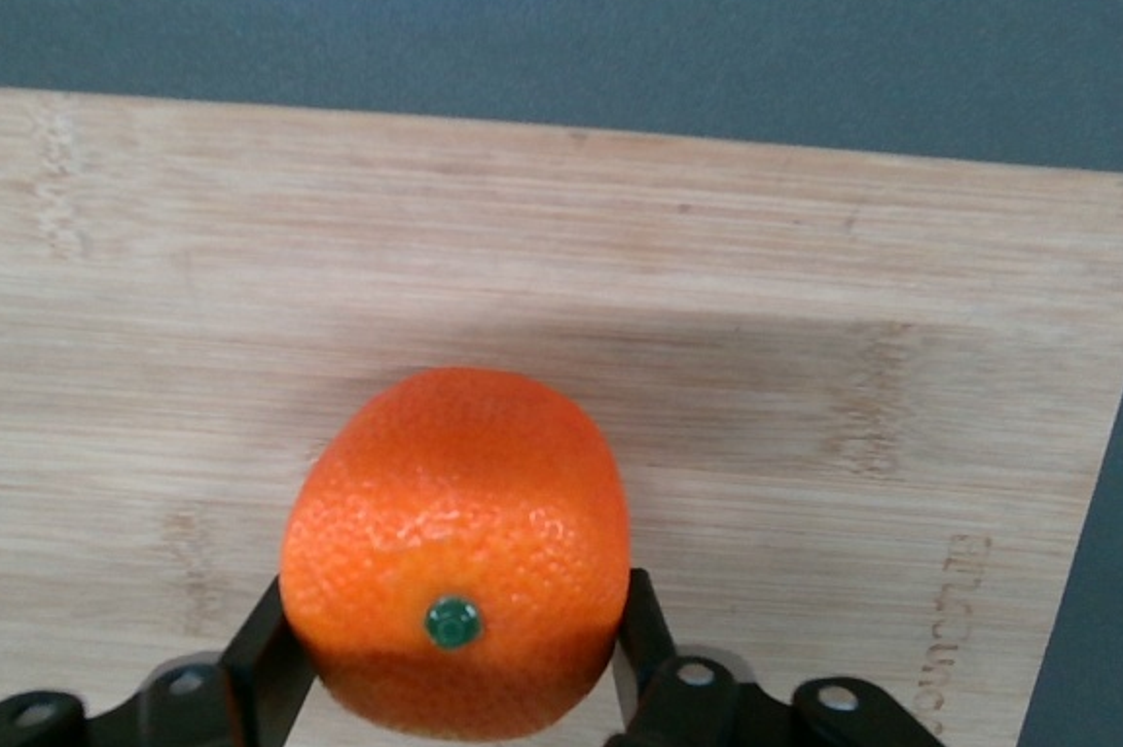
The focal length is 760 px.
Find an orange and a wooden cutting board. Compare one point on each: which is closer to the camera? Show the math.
Orange: pixel (456, 557), depth ≈ 11.6 cm
Wooden cutting board: pixel (849, 362), depth ≈ 16.6 cm
Comparison: 11.6 < 16.6
Answer: orange
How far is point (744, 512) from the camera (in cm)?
17.6
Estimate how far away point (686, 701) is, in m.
0.106
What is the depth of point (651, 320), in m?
0.165
